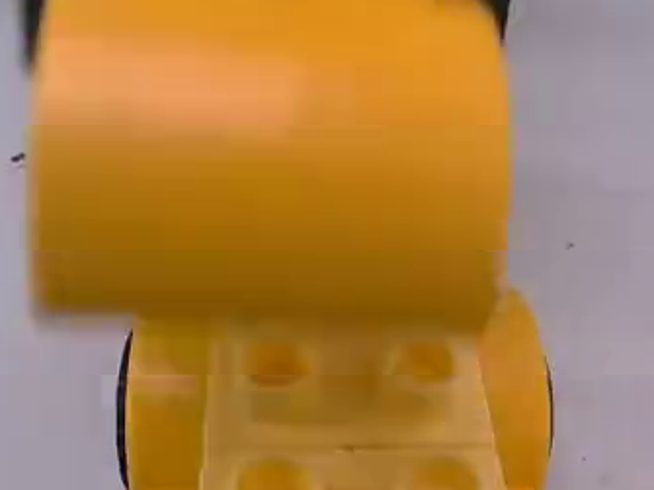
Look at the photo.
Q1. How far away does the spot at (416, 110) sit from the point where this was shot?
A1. 57 millimeters

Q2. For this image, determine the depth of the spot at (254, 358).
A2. 86 millimeters

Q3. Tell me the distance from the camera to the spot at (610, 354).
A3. 145 millimeters

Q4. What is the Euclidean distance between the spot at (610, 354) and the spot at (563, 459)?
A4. 28 millimeters

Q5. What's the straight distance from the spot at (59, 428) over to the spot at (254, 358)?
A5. 59 millimeters

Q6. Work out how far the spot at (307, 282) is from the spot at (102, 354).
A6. 93 millimeters

